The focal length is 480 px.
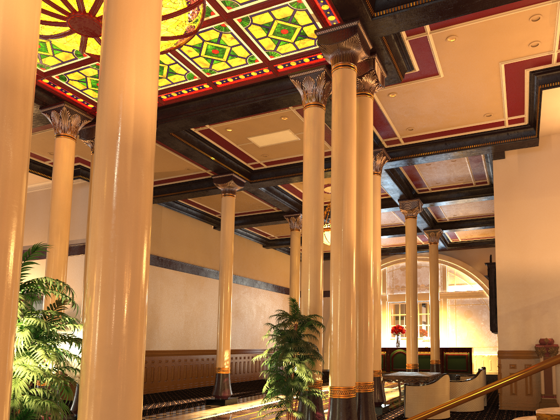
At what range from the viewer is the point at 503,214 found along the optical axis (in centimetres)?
1115

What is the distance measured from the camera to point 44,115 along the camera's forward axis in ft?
32.3

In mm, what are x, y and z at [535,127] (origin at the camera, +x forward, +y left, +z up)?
(10307, -5428, 1756)

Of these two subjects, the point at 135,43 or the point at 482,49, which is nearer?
the point at 135,43

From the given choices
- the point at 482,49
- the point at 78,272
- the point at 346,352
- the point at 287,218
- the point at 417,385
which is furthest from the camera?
the point at 287,218

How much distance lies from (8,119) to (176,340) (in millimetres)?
14570

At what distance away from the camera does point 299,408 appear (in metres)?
6.93

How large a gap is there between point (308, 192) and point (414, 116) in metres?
3.78

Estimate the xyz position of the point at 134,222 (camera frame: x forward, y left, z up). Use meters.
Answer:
(2.94, 0.85, -0.08)

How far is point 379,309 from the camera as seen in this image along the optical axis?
33.8 feet

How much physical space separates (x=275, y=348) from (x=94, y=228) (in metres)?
3.96

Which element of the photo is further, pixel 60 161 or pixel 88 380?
pixel 60 161

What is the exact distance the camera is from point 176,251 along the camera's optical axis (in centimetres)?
1661

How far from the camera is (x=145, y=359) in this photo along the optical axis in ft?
47.8

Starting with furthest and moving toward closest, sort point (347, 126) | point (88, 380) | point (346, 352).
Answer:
1. point (347, 126)
2. point (346, 352)
3. point (88, 380)

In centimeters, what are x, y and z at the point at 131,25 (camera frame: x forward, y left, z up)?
(324, 91, 109)

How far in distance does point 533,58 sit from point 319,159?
3.95 metres

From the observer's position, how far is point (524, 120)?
33.7ft

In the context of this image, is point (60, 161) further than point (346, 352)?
Yes

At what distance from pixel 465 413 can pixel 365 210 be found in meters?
5.50

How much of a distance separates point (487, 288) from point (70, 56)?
1857 centimetres

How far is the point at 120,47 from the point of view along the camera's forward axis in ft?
10.5

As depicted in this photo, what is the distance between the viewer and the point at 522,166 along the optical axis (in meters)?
11.2
